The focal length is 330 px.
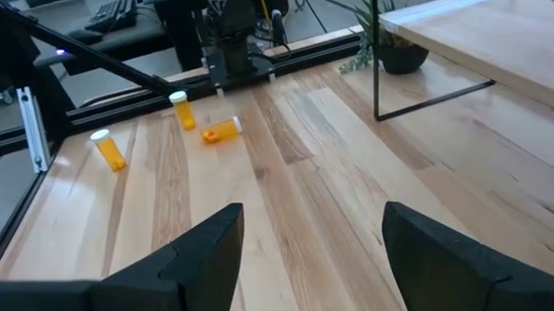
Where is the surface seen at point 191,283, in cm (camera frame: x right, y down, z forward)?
(-1.6, 2.4, 6.1)

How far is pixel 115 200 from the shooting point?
44.8 centimetres

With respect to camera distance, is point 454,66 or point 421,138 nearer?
point 421,138

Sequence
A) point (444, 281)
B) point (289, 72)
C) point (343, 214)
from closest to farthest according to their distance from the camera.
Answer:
point (444, 281) < point (343, 214) < point (289, 72)

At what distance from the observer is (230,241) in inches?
3.38

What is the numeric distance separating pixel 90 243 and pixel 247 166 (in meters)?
0.210

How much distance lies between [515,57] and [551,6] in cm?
13.3

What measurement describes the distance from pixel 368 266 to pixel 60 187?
46.5 centimetres

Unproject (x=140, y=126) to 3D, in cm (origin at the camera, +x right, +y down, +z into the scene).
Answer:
(-25.7, -5.5, 62.3)

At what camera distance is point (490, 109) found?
1.479 feet

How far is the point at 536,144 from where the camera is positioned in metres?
0.378

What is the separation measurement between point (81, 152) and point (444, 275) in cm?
63.9

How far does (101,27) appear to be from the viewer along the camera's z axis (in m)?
1.021

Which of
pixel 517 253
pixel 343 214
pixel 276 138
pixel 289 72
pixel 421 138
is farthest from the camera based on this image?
pixel 289 72

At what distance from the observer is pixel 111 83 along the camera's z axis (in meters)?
0.855

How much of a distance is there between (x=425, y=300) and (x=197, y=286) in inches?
2.15

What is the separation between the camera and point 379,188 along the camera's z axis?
0.369 metres

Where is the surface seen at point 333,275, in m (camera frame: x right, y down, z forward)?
(0.051, 0.108, 0.293)

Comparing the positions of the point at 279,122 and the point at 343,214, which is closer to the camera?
the point at 343,214

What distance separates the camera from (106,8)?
1.246 metres

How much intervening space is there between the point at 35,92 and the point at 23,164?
13.0 centimetres

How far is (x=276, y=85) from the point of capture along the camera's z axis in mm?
649

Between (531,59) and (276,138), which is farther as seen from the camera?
(276,138)
